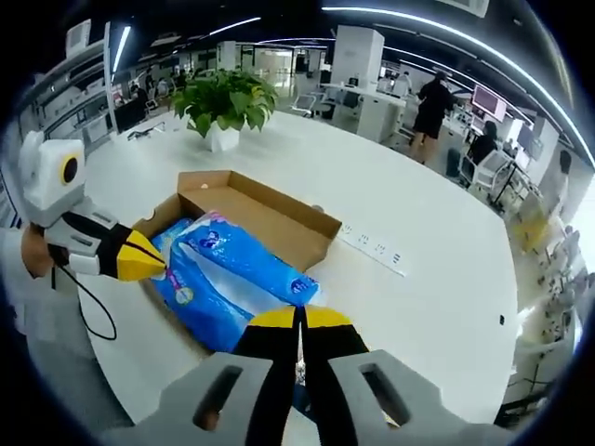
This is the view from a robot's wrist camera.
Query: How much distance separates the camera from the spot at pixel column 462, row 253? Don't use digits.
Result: thirty-nine centimetres
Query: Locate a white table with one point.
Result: column 437, row 242
